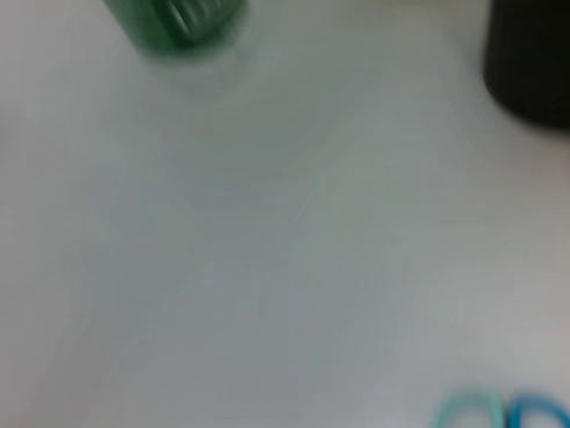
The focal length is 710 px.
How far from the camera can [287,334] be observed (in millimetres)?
297

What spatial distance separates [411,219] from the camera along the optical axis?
0.307 meters

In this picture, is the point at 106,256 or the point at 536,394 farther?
the point at 106,256

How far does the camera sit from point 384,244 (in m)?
0.305

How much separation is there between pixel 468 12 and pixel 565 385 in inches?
7.12

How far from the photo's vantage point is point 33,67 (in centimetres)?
38.6

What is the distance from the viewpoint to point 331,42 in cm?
35.5

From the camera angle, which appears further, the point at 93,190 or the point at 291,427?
the point at 93,190

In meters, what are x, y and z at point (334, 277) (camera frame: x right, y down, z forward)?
(0.021, 0.027, 0.303)

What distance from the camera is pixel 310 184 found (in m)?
0.324

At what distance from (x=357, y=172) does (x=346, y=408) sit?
0.344 ft

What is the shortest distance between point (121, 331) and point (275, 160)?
104 millimetres

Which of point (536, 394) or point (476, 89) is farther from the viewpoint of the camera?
point (476, 89)

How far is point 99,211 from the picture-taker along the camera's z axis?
341 mm

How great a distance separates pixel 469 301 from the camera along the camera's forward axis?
0.288 meters

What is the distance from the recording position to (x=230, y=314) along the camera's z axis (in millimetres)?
305

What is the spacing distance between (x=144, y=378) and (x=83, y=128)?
0.135 meters

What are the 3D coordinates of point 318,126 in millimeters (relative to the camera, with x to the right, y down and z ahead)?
(16, -42, 336)

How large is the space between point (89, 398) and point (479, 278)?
0.561 ft

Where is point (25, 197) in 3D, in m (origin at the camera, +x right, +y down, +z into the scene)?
(-0.127, -0.008, 0.352)

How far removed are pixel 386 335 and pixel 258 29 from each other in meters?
0.173
